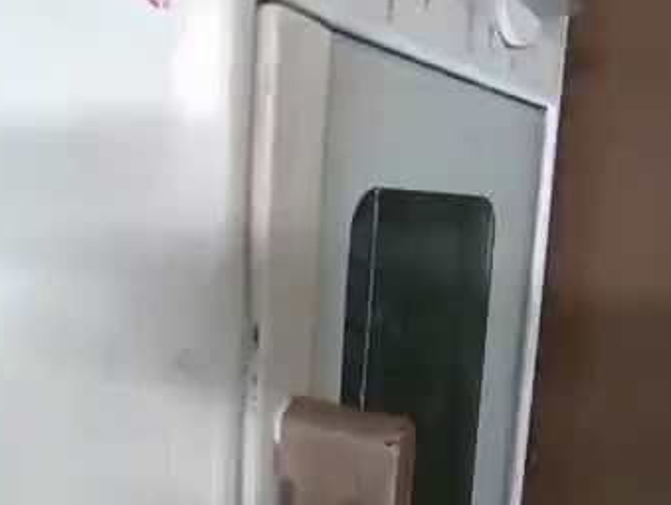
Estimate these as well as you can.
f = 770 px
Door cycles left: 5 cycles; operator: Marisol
**Question:** What is the direct line distance between the spot at pixel (636, 56) and the point seen at (341, 462)?
**Answer:** 0.22 metres

**Question:** Tell which is farther away: the spot at pixel (214, 278) or the spot at pixel (638, 288).
**Answer:** The spot at pixel (638, 288)

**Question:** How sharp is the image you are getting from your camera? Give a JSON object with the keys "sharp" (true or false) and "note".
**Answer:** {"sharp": false, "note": "The image is soft and somewhat blurry."}

**Question:** Which is farther away in this picture, the spot at pixel (325, 218) or the point seen at (341, 462)?
**Answer:** The spot at pixel (325, 218)

**Question:** If you measured straight from the spot at pixel (28, 399) to the spot at pixel (214, 278) with a ruler, what would you get?
**Answer:** 0.06 metres

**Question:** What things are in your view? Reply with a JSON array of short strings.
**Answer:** ["pale panel with a dark window", "brown block-shaped object", "white knob", "smooth white surface", "brown surface"]

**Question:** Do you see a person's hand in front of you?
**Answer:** No, no hand.

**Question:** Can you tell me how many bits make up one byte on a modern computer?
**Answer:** Eight bits.

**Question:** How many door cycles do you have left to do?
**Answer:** I have 5 door cycles left to do.

